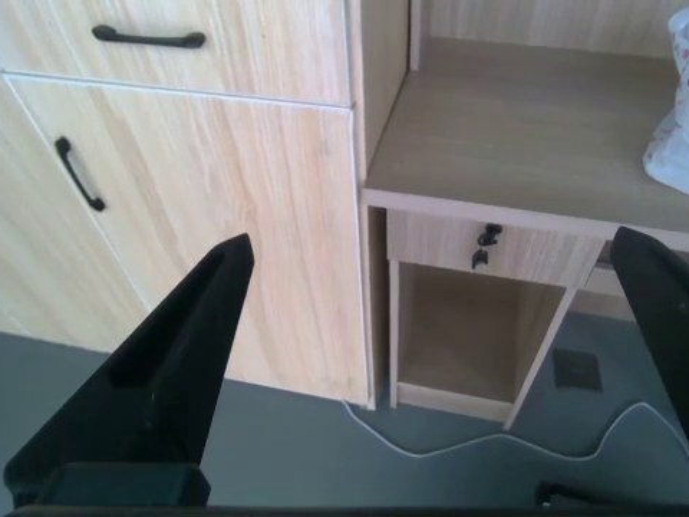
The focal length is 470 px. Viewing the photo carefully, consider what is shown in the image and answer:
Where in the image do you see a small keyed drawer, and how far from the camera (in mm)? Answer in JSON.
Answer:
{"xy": [485, 247], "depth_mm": 640}

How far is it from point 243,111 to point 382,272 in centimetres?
36.1

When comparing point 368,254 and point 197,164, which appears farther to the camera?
point 368,254

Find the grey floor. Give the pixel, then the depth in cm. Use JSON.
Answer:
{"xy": [13, 381], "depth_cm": 119.6}

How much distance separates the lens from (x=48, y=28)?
559mm

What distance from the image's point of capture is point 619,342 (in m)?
1.155

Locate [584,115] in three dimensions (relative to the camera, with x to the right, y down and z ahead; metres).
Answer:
(0.368, -0.219, 0.695)

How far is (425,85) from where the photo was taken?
0.769 m

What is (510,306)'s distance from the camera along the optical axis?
113.3 cm

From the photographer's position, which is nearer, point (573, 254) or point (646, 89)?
point (573, 254)

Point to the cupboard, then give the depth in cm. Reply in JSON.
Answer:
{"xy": [185, 158], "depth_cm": 64.5}

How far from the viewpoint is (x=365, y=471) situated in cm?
102.7

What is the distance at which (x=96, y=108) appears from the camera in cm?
62.2

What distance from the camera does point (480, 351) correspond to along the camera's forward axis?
106.6 centimetres

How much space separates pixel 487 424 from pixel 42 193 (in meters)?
0.983

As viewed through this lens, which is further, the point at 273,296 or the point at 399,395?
the point at 399,395

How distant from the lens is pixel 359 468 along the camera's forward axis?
3.381 ft

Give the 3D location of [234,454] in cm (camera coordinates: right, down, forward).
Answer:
(-24.4, 44.0, 106.9)

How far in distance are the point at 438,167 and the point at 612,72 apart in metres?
0.404

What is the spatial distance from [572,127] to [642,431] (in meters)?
0.769
